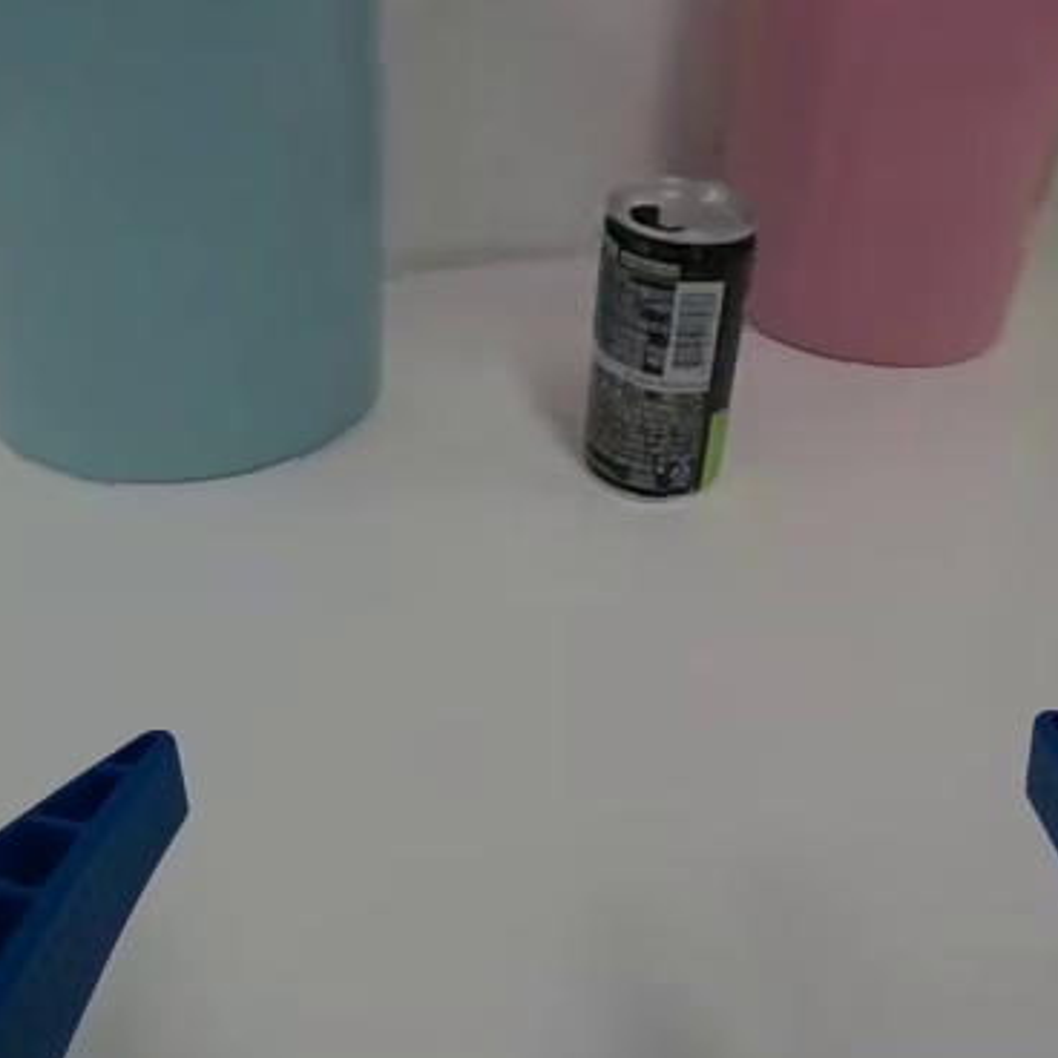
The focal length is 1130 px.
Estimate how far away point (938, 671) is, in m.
0.335
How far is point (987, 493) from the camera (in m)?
0.429
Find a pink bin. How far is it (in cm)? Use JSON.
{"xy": [927, 73], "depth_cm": 44.2}
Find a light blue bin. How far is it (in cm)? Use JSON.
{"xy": [159, 84], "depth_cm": 31.8}
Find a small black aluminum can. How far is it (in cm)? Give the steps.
Pixel: (668, 337)
Opposite edges: (650, 499), (685, 182)
Apparent size = √((685 − 650)² + (499 − 182)²) = 319 px
Actual size ≈ 11.3 cm
Distance from the camera = focal length × actual size / apparent size = 1130 × 11.3 / 319 = 40.0 cm
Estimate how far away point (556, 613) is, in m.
0.347
